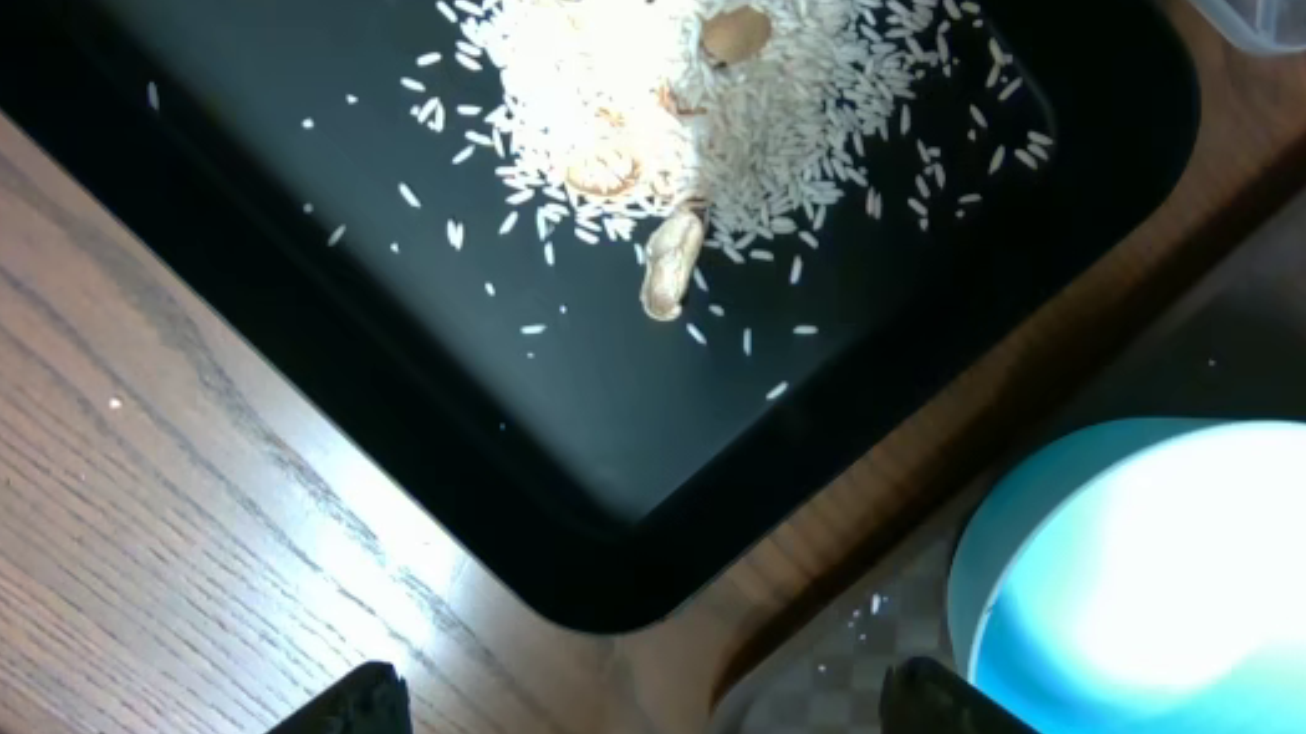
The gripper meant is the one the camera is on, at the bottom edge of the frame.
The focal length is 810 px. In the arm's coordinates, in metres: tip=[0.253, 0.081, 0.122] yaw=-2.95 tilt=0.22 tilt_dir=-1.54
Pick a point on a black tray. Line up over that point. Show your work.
Black tray: pixel (603, 461)
Going straight down, the gripper lands at: (621, 425)
Error right in the picture ≈ -0.005 m
Error up in the picture ≈ -0.011 m
Picture right, in the arm's axes = (cos(yaw), sin(yaw)) = (cos(-2.95), sin(-2.95)) = (-0.982, -0.190)
Picture up, in the arm's axes = (-sin(yaw), cos(yaw)) = (0.190, -0.982)
Move = error right × picture right + error up × picture up = -0.005 × (-0.982, -0.190) + (-0.011) × (0.190, -0.982) = (0.003, 0.012) m
Goal = tip + move = (0.253, 0.081) + (0.003, 0.012) = (0.256, 0.093) m
Distance to move = √(0.003² + 0.012²) = 0.012 m
Lined up before moving (within 0.02 m)? 0.012 < 0.02, so yes
